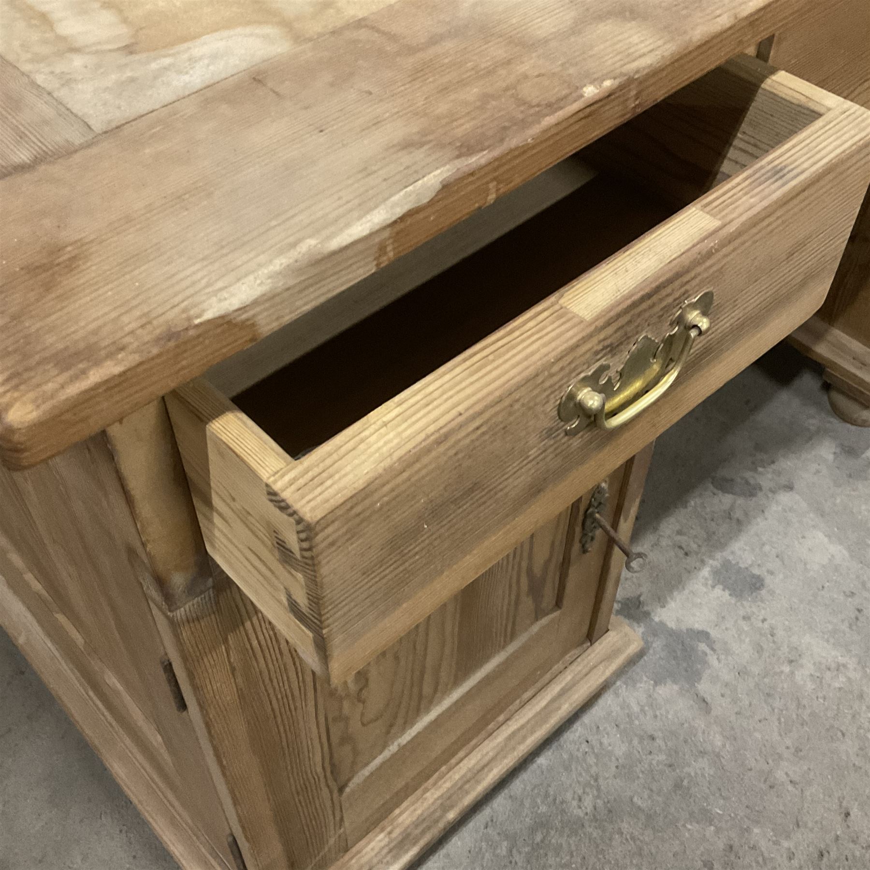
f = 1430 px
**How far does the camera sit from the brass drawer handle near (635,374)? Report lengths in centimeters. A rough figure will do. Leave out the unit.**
76

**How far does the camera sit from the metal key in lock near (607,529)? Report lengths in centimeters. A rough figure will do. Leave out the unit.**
108

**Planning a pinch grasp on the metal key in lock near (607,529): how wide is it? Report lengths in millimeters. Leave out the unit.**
29

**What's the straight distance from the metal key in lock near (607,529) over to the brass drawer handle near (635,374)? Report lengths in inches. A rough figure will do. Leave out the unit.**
13

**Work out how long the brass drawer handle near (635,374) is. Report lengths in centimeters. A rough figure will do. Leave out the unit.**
10

